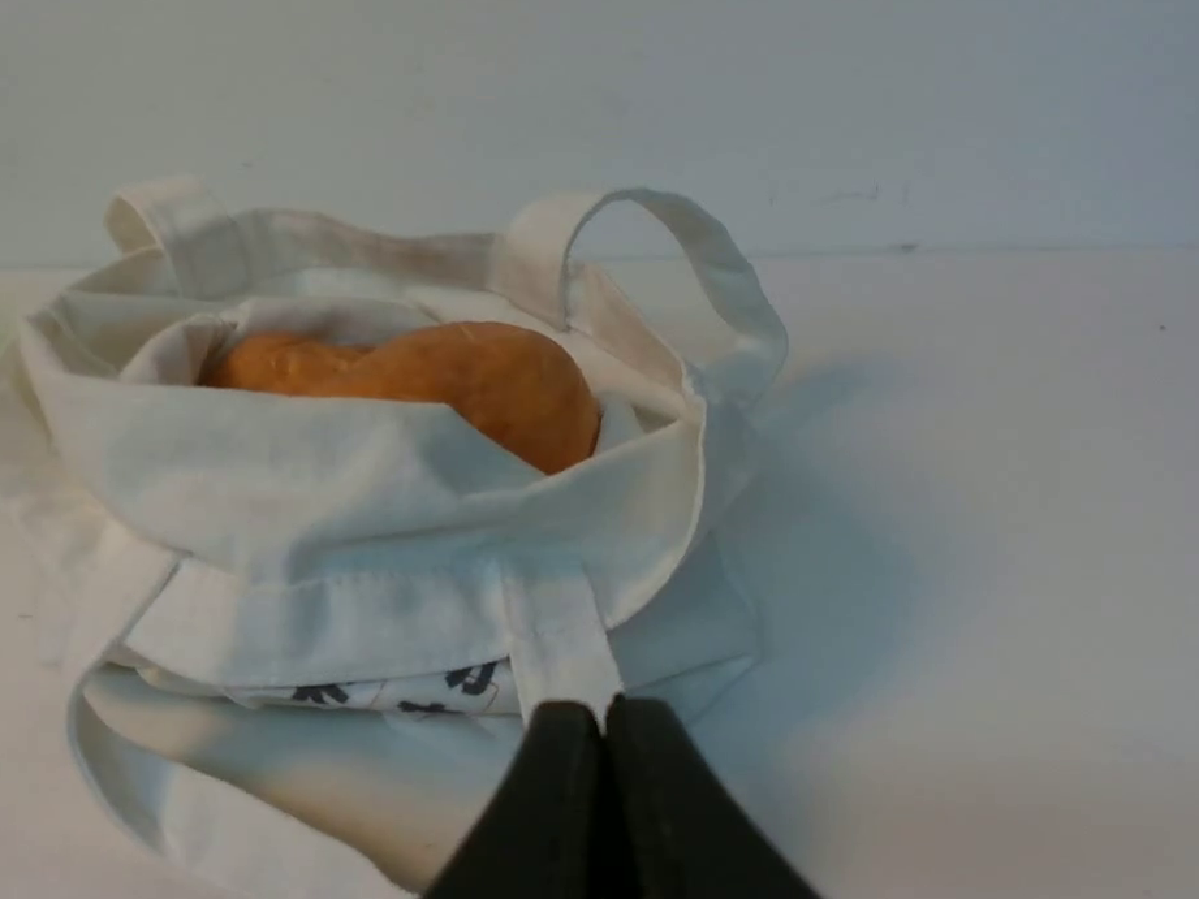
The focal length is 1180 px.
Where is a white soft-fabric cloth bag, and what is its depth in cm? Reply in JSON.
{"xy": [310, 553], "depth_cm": 28.5}
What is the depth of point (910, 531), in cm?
42.4
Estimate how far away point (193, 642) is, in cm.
29.6
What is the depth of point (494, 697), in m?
0.306
